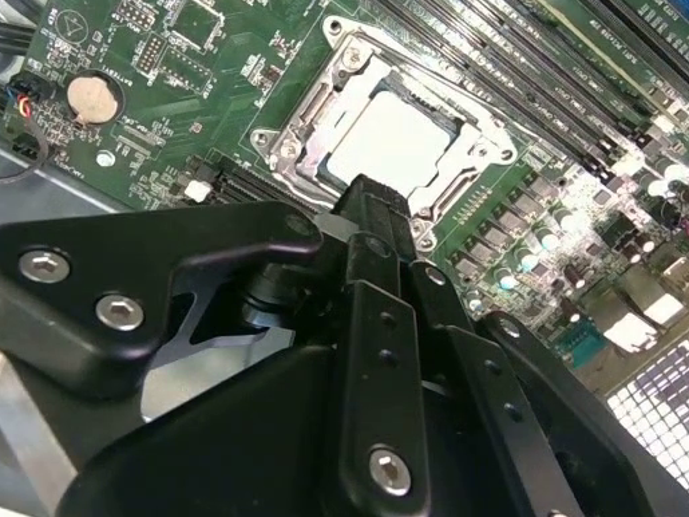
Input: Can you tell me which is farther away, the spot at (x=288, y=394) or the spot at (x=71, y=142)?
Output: the spot at (x=71, y=142)
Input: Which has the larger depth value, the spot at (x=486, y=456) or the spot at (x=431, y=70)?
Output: the spot at (x=431, y=70)
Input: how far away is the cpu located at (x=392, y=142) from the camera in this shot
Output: 226 mm
